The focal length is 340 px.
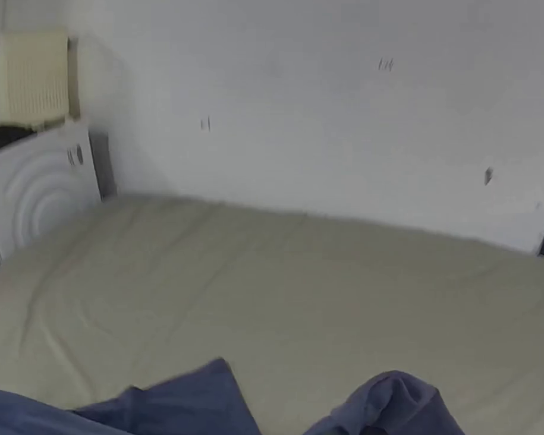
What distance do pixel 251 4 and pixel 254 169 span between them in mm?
579

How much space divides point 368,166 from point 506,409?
81.0cm

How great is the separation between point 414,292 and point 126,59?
1.457 m

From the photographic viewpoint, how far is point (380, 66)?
0.904 meters

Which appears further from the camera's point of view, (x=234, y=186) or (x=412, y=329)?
(x=234, y=186)

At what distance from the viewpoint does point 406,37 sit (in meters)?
0.837

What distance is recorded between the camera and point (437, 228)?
96.9cm

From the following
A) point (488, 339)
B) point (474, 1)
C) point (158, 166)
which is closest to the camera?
point (488, 339)

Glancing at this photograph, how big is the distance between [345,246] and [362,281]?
0.162 m

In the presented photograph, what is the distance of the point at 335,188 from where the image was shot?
109.8cm

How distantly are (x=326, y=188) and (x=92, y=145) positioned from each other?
1.268 m

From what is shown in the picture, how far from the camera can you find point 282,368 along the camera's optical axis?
47.8 centimetres

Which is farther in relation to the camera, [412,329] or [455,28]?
[455,28]

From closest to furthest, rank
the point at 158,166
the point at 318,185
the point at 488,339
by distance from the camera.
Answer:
the point at 488,339 → the point at 318,185 → the point at 158,166

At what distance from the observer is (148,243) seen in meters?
0.941

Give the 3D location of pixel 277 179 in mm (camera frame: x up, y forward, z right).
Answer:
(132, 1188, 16)

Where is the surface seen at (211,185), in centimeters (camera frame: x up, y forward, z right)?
(12.8, 133.4, -23.7)

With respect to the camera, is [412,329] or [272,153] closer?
[412,329]

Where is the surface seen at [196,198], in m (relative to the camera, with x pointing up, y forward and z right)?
(0.082, 1.389, -0.311)

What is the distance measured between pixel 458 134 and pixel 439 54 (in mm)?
239

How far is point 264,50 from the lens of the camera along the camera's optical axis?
3.458ft

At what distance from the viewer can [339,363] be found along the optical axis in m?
0.473

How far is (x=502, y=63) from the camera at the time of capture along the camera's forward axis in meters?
0.730
